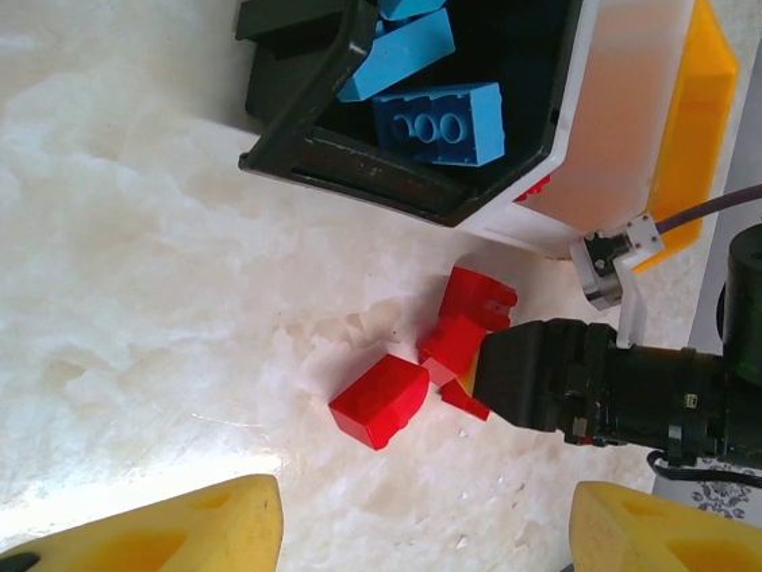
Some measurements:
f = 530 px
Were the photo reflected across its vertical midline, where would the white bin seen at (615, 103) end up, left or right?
left
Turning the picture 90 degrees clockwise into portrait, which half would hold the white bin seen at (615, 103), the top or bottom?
bottom
